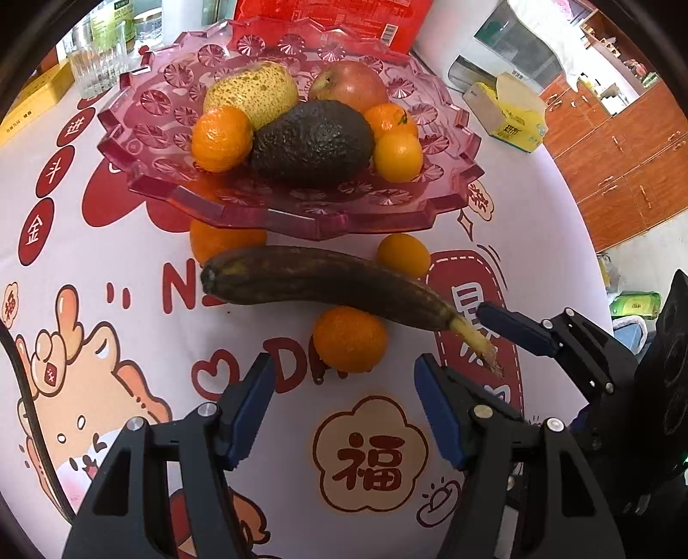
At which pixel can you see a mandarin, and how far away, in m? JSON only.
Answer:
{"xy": [351, 340], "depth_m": 0.127}

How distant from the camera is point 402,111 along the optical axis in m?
0.15

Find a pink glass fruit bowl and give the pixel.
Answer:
(301, 215)

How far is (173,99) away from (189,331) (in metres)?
0.17

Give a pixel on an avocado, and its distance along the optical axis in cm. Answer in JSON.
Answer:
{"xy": [314, 142], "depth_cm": 12.6}

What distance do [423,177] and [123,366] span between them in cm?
22.5

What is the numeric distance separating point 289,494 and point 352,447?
51 millimetres

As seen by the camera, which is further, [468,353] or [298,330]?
[468,353]

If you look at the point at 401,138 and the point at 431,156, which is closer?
the point at 401,138

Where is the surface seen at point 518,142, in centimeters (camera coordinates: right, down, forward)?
(29.7, -25.2, 31.8)

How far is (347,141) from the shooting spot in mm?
128

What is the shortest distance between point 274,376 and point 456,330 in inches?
3.65

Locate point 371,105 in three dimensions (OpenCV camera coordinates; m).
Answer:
(0.022, -0.140, 0.163)

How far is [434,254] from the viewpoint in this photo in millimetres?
202

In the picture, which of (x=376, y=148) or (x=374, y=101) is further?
(x=374, y=101)

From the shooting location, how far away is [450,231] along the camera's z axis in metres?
0.22

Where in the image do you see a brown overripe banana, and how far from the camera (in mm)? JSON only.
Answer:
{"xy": [327, 284], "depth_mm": 128}

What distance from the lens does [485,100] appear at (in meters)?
0.29

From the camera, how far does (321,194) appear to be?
0.15 metres

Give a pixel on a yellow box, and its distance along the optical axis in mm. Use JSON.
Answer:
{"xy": [512, 112], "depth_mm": 274}

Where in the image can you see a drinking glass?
[97, 65]

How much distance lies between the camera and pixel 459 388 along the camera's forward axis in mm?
88

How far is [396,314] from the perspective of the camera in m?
0.14
